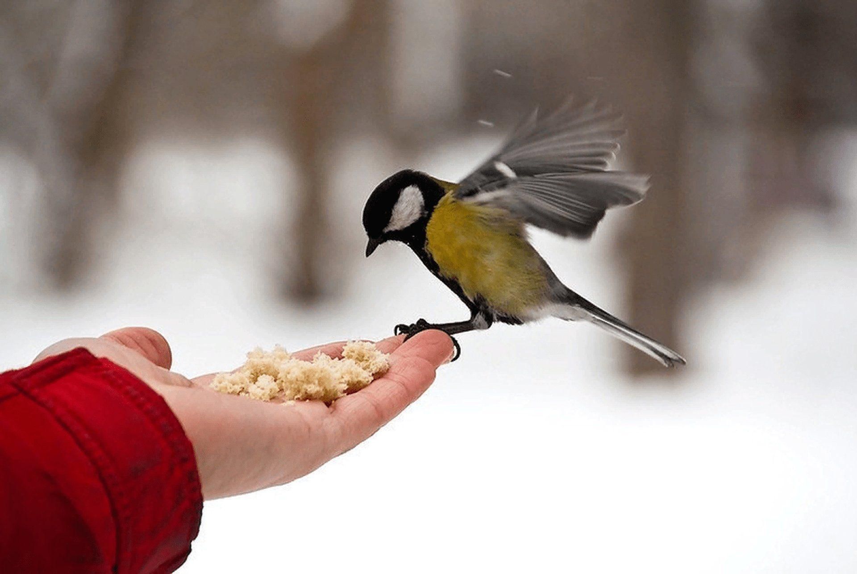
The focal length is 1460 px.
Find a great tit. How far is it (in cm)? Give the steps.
Pixel: (500, 218)
Edge pixels: (366, 254), (646, 176)
Size in pixels = sqrt((646 - 366)^2 + (254 - 176)^2) = 291 px
True size: about 11.7 cm
Distance from the camera = focal length * true size / size in pixels = 1460 * 11.7 / 291 = 58.7 cm
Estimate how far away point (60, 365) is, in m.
0.427
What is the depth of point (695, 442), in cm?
72.4
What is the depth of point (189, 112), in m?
0.750
